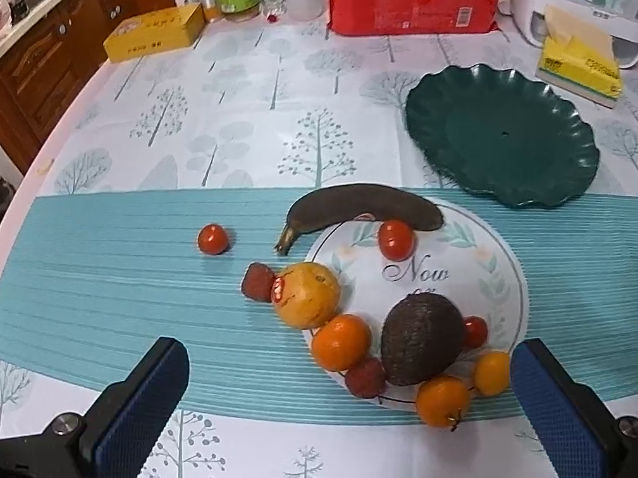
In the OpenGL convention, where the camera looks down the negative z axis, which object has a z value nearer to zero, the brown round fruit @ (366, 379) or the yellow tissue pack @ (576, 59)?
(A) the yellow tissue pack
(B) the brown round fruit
(B) the brown round fruit
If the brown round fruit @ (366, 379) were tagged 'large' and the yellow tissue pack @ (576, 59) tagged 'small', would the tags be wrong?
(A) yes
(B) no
(A) yes
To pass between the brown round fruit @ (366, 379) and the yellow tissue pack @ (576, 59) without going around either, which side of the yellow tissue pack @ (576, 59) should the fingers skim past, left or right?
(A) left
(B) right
(A) left
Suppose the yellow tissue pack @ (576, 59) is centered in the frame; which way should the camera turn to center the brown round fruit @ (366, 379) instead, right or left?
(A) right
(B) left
(B) left
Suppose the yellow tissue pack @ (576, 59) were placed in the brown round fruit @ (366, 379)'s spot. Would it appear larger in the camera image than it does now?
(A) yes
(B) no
(A) yes
